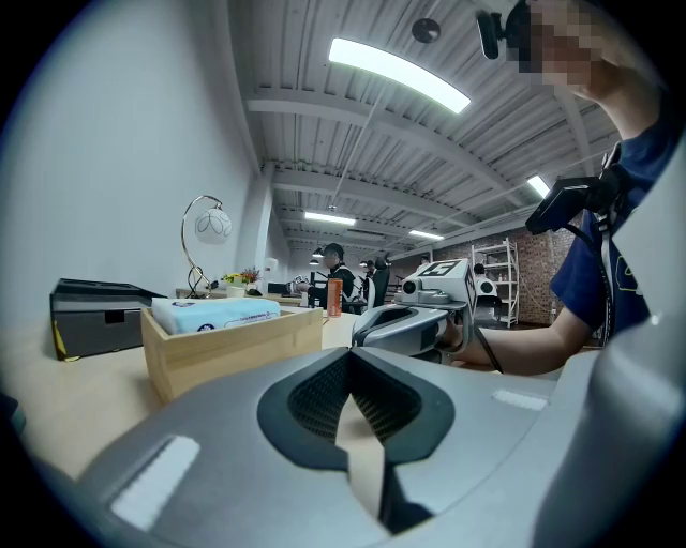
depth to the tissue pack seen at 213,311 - 0.13 meters
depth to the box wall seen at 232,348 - 0.12 meters
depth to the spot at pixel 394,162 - 2.55 meters
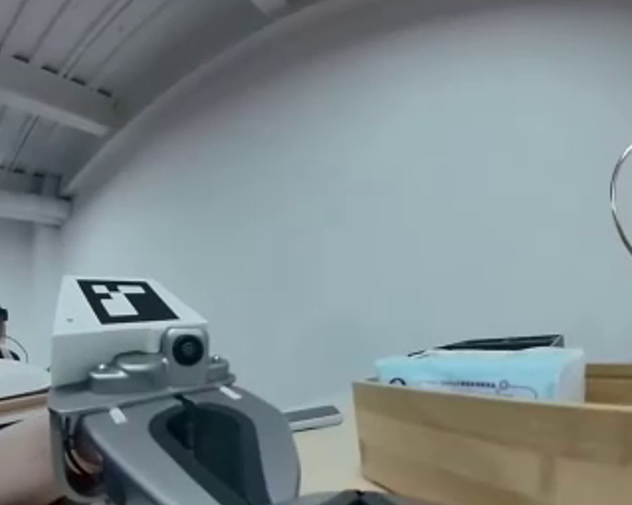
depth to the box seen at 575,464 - 0.07 meters
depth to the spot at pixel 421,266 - 1.14 meters
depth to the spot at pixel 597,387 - 0.14 meters
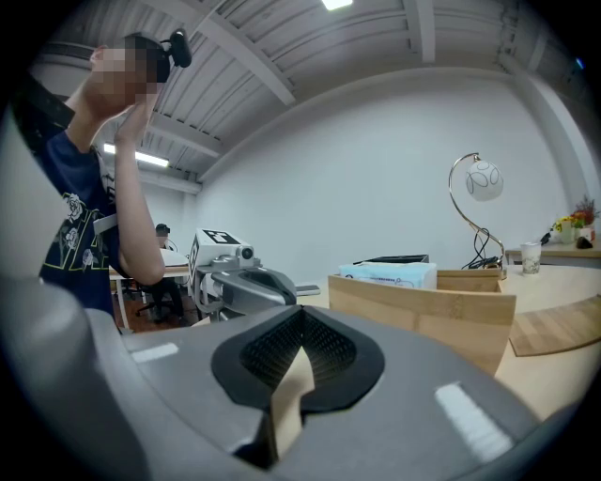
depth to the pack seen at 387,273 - 0.16 meters
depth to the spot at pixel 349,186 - 1.16 meters
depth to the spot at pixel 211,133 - 1.97 meters
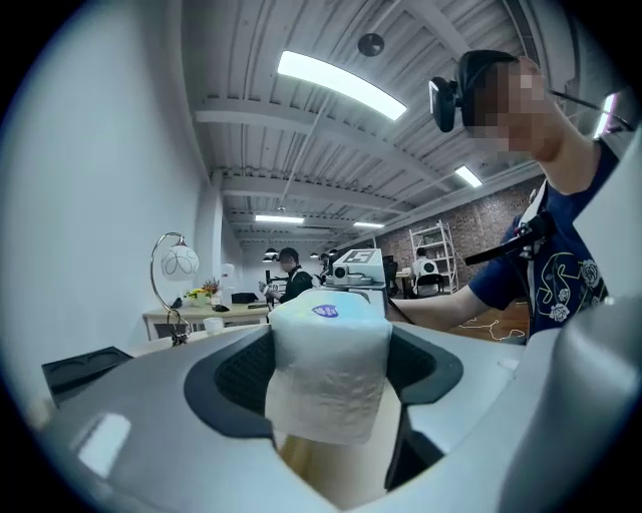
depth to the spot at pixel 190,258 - 0.42 meters
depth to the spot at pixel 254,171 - 2.73 meters
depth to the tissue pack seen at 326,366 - 0.07 meters
